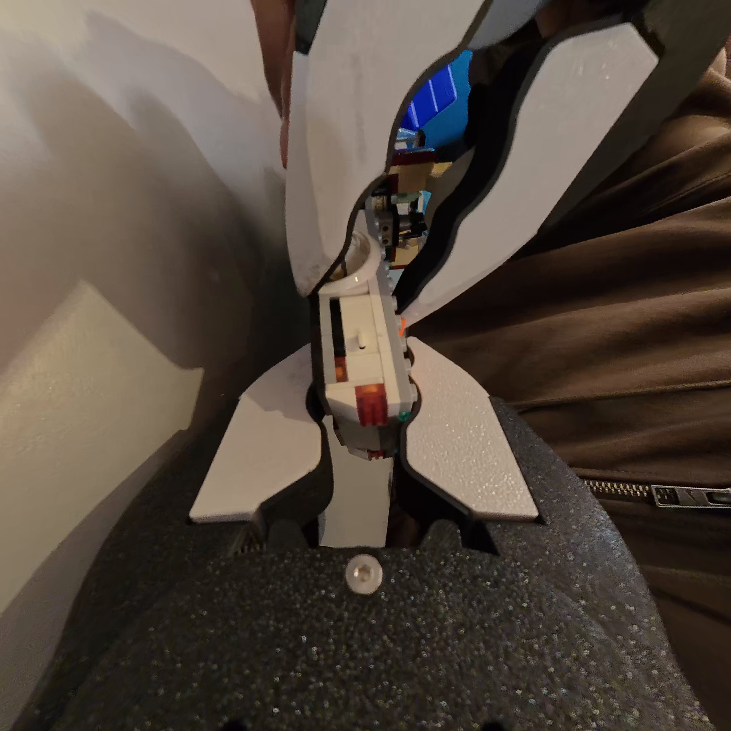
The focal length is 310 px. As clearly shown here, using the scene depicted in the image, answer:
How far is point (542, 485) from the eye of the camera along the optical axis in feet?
0.222

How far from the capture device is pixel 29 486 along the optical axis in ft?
0.230

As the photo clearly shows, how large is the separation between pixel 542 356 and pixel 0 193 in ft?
0.865

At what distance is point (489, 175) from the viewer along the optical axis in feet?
0.263

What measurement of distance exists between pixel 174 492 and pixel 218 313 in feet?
0.260

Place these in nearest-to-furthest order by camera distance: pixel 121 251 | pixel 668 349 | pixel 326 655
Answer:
pixel 326 655 < pixel 121 251 < pixel 668 349

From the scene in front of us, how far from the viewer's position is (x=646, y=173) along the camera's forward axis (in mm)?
236

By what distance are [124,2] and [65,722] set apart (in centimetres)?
20.8

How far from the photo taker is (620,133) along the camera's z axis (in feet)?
0.255

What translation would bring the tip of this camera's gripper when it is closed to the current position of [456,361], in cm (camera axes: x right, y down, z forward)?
(7.7, 0.7, 11.4)

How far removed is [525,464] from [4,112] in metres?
0.160

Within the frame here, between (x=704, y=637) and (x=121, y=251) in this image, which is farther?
(x=704, y=637)

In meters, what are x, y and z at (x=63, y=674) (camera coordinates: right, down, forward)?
(-0.042, 0.043, 0.043)

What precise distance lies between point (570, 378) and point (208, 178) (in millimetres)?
238

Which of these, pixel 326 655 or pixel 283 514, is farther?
pixel 283 514

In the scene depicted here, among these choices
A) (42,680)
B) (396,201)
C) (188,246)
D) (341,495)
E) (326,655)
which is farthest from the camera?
(341,495)

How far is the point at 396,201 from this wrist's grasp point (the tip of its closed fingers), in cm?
7.0

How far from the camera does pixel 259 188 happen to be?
16.7cm

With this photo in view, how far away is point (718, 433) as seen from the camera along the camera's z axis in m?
0.160

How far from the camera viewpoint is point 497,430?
82 millimetres

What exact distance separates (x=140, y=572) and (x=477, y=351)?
0.242 metres

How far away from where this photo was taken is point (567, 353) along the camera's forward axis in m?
0.213

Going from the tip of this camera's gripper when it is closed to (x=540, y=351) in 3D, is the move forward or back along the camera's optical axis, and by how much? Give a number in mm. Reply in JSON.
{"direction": "forward", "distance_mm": 79}

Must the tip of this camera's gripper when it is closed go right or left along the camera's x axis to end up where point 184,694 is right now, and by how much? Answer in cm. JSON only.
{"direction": "left", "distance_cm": 2.2}

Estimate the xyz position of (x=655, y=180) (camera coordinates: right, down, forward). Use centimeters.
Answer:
(22.4, -14.3, 23.7)

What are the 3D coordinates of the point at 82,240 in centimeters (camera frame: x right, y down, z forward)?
(-8.2, -3.6, 8.9)
